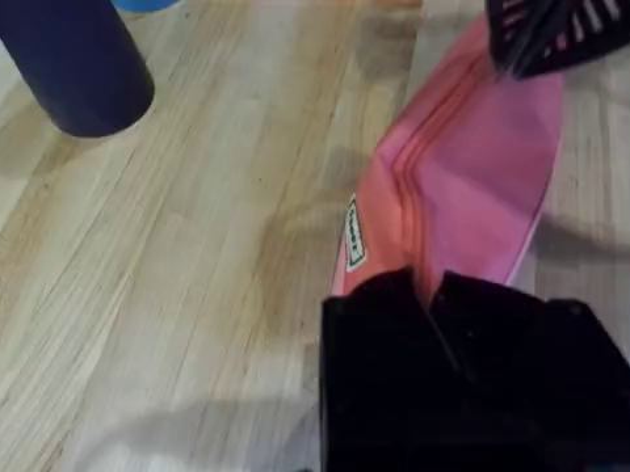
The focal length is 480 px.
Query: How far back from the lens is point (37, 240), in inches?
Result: 11.4 in.
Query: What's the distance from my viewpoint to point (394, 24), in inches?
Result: The camera is 14.5 in from point (394, 24).
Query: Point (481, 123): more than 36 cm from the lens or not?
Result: no
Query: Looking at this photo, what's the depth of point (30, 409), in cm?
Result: Its depth is about 24.6 cm.
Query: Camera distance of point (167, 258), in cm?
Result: The camera is 28.3 cm from point (167, 258).
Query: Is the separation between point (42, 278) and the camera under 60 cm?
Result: yes
